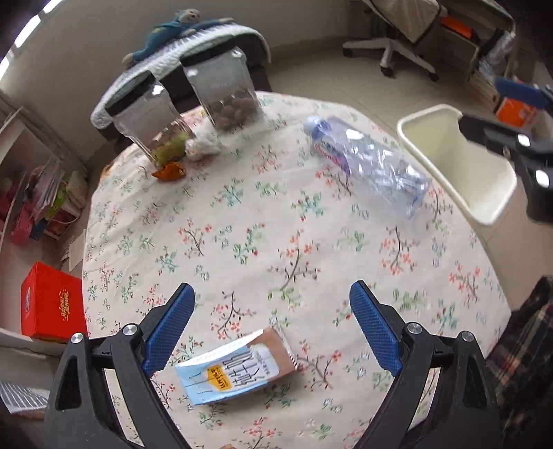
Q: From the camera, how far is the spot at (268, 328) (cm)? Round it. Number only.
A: 17
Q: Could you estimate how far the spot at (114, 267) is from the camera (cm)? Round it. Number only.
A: 28
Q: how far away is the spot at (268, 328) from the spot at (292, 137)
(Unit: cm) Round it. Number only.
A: 26
